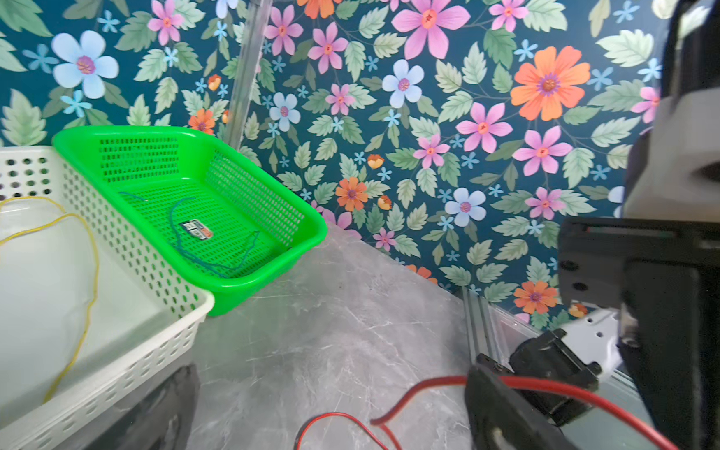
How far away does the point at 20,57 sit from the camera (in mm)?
308

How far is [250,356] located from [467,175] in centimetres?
56.7

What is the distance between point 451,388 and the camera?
18.35 inches

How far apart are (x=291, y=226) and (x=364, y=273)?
19.1 cm

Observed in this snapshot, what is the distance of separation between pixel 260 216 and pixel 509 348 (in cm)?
58.8

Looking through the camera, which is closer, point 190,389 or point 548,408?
point 190,389

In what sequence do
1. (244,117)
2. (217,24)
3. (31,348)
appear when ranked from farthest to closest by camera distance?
(244,117) > (217,24) > (31,348)

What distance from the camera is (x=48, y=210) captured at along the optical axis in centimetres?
35.9

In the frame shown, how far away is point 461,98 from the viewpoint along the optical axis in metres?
0.612

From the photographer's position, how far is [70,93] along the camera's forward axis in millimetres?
372

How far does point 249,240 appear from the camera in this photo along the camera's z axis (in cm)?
51.6

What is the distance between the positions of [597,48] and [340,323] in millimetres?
652

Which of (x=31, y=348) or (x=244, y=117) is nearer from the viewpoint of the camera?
(x=31, y=348)

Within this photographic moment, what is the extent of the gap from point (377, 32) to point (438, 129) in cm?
24.0

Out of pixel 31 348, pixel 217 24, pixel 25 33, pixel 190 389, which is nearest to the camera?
pixel 190 389

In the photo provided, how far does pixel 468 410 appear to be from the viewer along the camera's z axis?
9.6cm

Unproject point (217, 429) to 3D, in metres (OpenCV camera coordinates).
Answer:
(-0.147, 0.196, 0.271)

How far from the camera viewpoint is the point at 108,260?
1.138 feet

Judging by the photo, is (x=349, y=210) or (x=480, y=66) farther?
(x=349, y=210)

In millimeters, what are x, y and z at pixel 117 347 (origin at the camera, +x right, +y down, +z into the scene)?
(-264, 125, 279)

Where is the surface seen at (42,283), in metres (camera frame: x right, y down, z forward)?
(-0.369, 0.063, 0.290)

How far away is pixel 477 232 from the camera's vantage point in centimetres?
70.2

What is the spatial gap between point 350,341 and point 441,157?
441 millimetres
